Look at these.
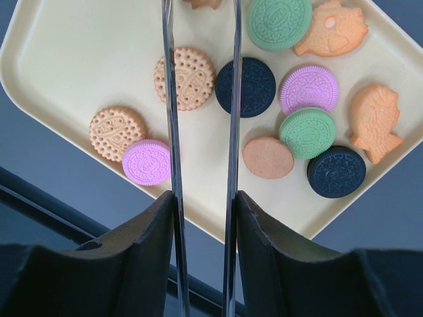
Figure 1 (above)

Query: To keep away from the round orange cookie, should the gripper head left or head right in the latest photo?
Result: Right
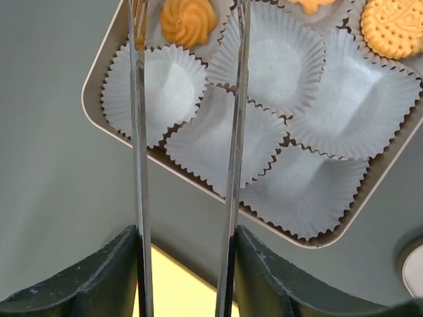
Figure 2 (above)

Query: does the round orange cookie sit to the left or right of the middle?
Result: Right
